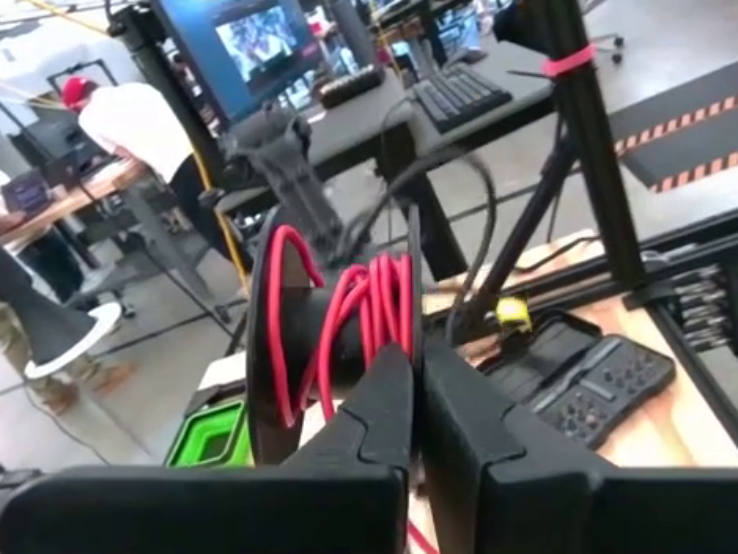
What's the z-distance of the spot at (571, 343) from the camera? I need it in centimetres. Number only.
64.5
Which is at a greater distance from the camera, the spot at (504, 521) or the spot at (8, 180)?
spot at (8, 180)
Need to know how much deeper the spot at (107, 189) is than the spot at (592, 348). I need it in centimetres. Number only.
202.8
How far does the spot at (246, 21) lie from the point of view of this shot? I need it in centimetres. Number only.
110.0
